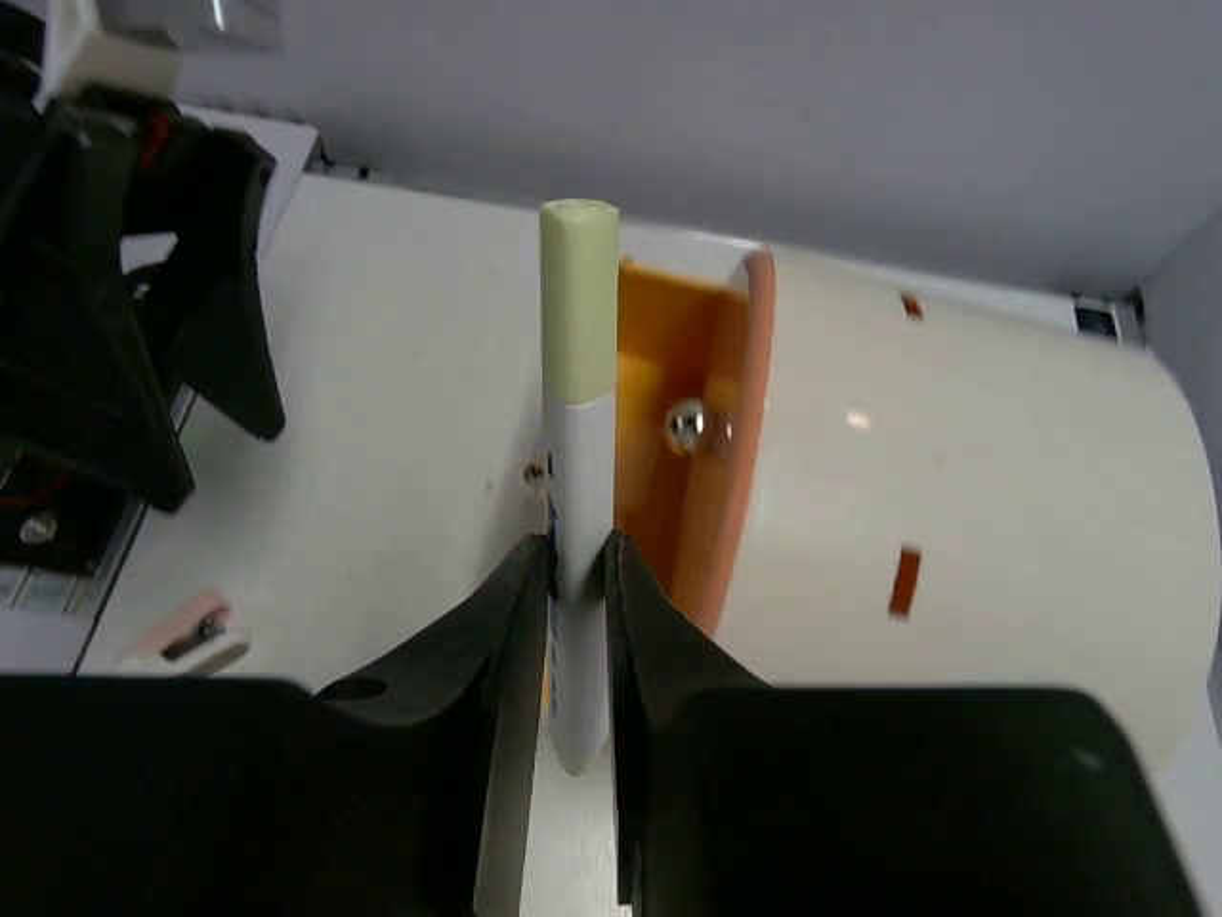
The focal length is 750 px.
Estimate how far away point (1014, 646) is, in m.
0.24
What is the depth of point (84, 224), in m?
0.21
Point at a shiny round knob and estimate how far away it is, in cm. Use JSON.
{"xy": [684, 428], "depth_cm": 29.3}
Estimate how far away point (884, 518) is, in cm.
24.3
